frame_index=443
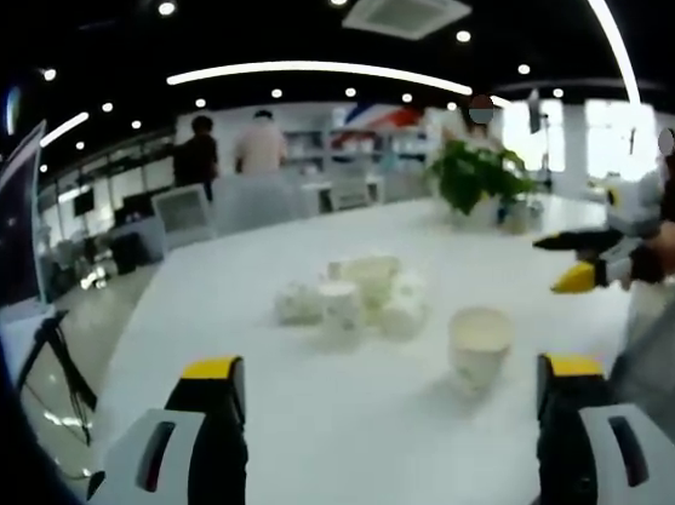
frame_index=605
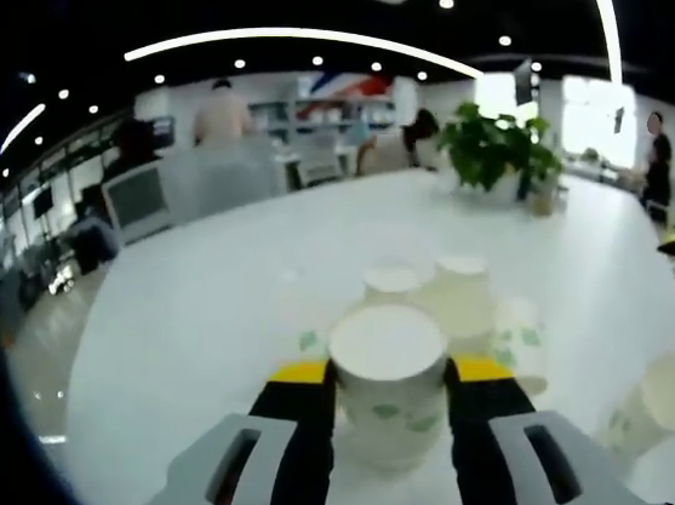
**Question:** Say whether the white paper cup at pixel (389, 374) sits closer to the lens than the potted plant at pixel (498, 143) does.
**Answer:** yes

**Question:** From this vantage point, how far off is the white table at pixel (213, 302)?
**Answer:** 36.3 cm

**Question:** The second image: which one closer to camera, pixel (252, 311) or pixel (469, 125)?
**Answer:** pixel (252, 311)

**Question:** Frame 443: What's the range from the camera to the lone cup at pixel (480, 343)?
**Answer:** 20.0 cm

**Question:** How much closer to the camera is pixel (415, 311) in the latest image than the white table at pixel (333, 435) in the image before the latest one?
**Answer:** 9.3 cm

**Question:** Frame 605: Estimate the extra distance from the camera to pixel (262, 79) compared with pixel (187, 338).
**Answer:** 375.6 cm

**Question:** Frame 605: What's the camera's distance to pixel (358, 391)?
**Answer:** 9.3 cm

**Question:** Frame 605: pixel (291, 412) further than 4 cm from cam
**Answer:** yes

